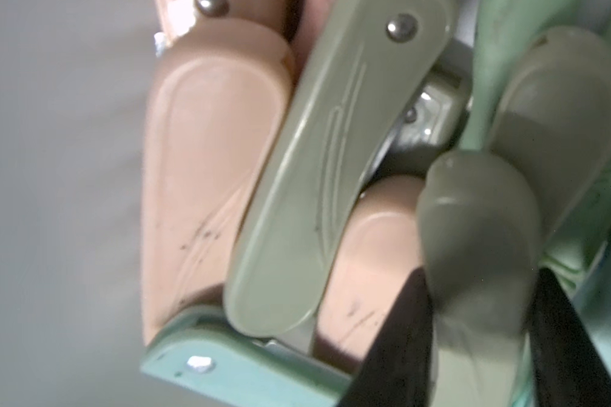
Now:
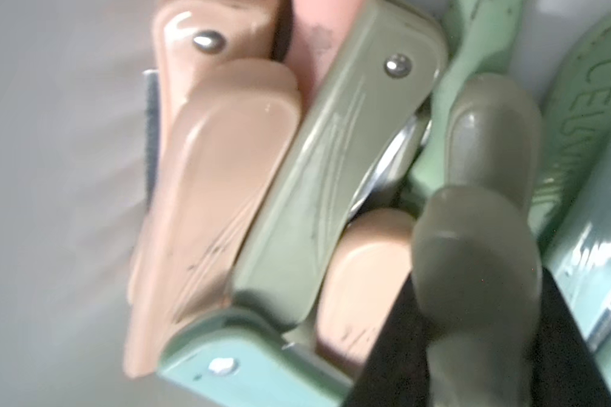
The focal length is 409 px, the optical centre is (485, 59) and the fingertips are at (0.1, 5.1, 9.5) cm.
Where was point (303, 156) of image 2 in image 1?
[298, 136]
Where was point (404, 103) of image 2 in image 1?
[410, 73]
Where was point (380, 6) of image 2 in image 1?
out of view
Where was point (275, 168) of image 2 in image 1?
[266, 149]
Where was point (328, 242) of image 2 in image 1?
[334, 232]
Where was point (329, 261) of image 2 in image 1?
[336, 249]
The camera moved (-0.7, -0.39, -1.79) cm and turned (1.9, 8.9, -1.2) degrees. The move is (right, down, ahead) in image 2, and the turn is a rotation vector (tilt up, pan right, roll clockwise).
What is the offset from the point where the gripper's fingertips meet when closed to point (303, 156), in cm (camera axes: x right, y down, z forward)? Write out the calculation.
Same point in image 1: (298, 136)
Lens distortion: small
With the camera's turn undone = (298, 136) rotated by (-1.9, -8.9, 1.2) degrees = (211, 153)
Shift in x = 211 − 303 = -92 px
Pixels from centre = 211 − 485 = -274 px
Depth = (focal length × move right − pixels from centre × move ahead) ÷ shift = (409 × (-0.7) − (-274) × (-1.79)) ÷ (-92) = (-286.3 − 490.46) ÷ (-92) = -776.76 ÷ (-92) = 8.4 cm
Right of the camera = (x − centre x) × depth ÷ focal length = (303 − 485) × 8.4 ÷ 409 = -3.7 cm
Down from the camera = (y − centre y) × depth ÷ focal length = (156 − 59) × 8.4 ÷ 409 = 2.0 cm
Offset = (right, down, depth) − fingertips = (-3.7, 2.0, 8.4) − (0.1, 5.1, 9.5) = (-3.8, -3.1, -1.1) cm
If I closed now, would that point be between the fingertips? no
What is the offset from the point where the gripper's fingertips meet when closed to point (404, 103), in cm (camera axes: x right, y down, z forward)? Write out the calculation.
Same point in image 1: (410, 73)
Lens distortion: small
With the camera's turn undone = (410, 73) rotated by (-1.9, -8.9, 1.2) degrees = (341, 85)
Shift in x = 341 − 404 = -63 px
Pixels from centre = 341 − 485 = -144 px
Depth = (focal length × move right − pixels from centre × move ahead) ÷ shift = (409 × (-0.7) − (-144) × (-1.79)) ÷ (-63) = (-286.3 − 257.76) ÷ (-63) = -544.06 ÷ (-63) = 8.6 cm
Right of the camera = (x − centre x) × depth ÷ focal length = (404 − 485) × 8.6 ÷ 409 = -1.7 cm
Down from the camera = (y − centre y) × depth ÷ focal length = (103 − 59) × 8.6 ÷ 409 = 0.9 cm
Offset = (right, down, depth) − fingertips = (-1.7, 0.9, 8.6) − (0.1, 5.1, 9.5) = (-1.8, -4.2, -0.9) cm
If I closed now, would that point be between the fingertips? no
